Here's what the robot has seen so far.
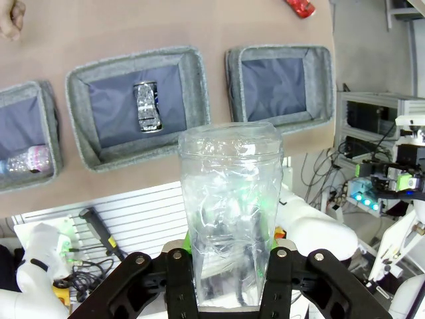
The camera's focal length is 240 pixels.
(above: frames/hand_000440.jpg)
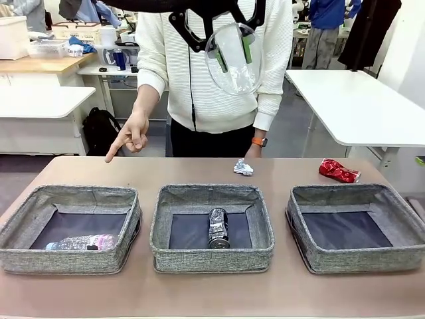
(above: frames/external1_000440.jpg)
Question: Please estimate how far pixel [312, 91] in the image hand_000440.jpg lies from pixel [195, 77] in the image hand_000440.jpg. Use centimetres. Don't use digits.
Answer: thirty-six centimetres

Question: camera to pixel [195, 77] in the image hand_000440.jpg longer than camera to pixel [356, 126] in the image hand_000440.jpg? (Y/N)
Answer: N

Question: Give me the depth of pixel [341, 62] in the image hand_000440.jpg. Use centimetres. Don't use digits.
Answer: one hundred seventy-four centimetres

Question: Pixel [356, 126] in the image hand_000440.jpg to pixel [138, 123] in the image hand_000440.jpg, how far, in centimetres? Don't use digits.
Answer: one hundred eighty centimetres

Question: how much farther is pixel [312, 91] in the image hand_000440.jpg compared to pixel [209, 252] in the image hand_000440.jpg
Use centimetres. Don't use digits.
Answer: fifty-four centimetres

